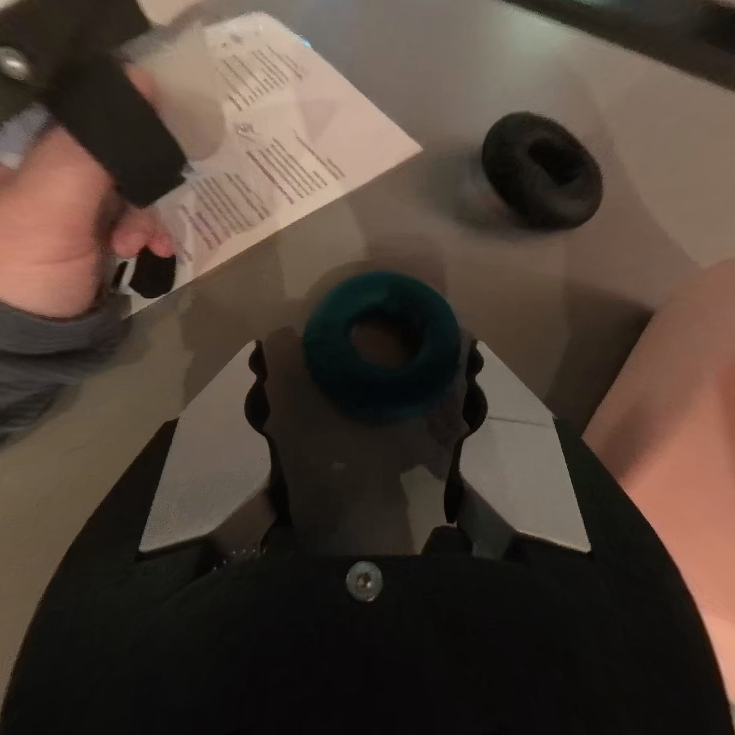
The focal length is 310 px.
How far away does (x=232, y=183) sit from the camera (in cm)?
20.4

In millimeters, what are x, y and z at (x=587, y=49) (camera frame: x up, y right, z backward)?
(255, 177, -248)

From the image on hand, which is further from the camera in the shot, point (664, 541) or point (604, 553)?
point (664, 541)

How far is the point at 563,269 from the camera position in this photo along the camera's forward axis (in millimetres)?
178

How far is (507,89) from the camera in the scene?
0.23 m

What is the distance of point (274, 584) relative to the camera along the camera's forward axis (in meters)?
0.05

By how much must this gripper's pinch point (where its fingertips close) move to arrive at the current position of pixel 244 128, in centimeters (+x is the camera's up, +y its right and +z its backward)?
(15.8, -8.8, -6.8)

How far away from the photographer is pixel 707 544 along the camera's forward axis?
11.1 centimetres

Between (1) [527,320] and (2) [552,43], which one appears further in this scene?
(2) [552,43]

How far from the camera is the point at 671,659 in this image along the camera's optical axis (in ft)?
0.15

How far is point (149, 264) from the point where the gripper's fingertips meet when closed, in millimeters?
122

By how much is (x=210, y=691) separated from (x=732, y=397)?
0.519 feet

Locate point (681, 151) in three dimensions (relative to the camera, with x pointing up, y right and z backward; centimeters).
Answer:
(14.6, 21.2, -20.9)

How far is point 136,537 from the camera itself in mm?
60

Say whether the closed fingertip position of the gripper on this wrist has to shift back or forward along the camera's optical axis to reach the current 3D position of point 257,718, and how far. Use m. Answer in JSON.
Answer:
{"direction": "back", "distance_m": 0.115}

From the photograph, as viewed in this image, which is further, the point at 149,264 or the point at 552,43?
the point at 552,43

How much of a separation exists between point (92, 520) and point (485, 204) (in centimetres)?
23.0

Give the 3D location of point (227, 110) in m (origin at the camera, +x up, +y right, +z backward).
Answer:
(0.190, -0.103, -0.227)

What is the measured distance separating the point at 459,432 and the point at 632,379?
78mm

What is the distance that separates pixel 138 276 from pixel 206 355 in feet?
0.18

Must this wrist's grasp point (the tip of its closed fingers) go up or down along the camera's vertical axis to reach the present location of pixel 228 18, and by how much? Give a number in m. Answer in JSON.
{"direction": "up", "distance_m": 0.290}

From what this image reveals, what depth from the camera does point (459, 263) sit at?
0.18m

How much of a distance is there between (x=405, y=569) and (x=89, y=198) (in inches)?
5.73

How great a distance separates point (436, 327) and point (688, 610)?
0.12 m

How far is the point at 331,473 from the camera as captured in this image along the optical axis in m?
0.14

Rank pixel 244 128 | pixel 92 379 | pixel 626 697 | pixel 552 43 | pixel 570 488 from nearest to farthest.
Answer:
pixel 626 697, pixel 570 488, pixel 92 379, pixel 244 128, pixel 552 43

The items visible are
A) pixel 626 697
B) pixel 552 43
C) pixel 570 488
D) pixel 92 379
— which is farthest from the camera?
pixel 552 43
